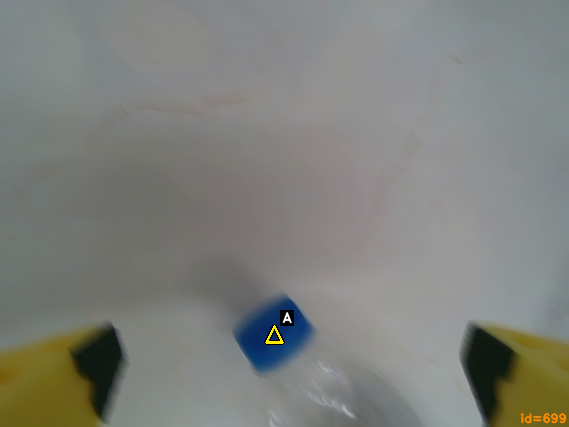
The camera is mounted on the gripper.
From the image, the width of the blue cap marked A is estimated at 1 inch.
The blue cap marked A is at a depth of 6 inches.
